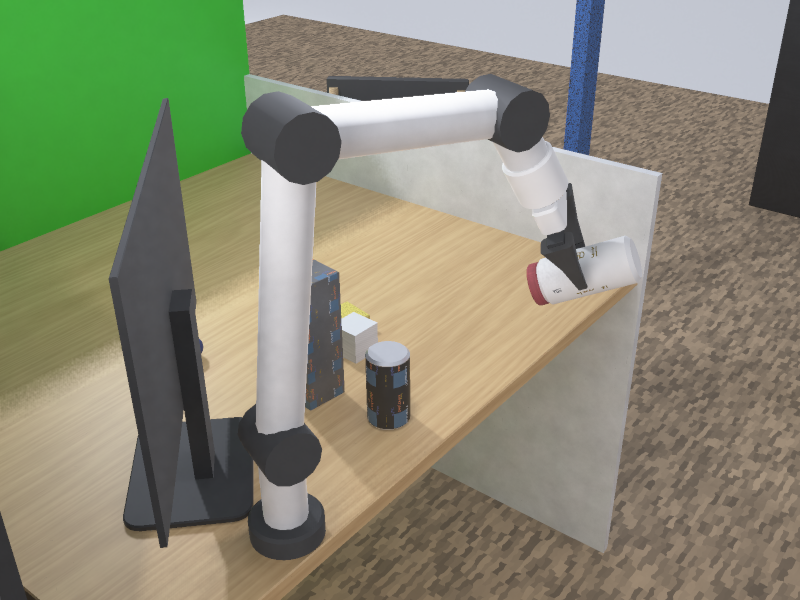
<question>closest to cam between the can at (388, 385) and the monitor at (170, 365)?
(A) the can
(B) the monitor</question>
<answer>(B)</answer>
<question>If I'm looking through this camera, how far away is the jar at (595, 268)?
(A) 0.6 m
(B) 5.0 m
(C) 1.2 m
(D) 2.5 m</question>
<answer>(C)</answer>
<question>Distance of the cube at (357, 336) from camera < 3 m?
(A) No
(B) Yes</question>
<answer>(B)</answer>
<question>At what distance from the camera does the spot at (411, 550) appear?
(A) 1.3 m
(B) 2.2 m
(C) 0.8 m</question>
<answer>(B)</answer>
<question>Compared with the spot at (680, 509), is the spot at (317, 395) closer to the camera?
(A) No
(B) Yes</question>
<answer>(B)</answer>
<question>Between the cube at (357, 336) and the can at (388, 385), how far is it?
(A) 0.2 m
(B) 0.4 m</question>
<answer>(A)</answer>
